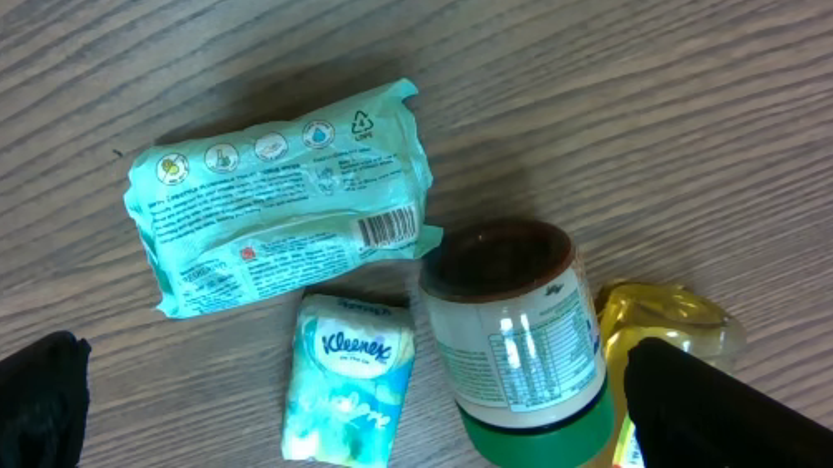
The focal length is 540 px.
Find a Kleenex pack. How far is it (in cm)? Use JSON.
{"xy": [350, 375], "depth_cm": 23.4}
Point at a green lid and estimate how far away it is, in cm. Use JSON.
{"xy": [541, 443], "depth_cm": 20.7}
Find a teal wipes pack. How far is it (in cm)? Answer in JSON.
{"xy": [279, 221], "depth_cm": 21.9}
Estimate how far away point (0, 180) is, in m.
0.23
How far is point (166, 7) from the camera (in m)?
0.22
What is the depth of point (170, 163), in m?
0.20
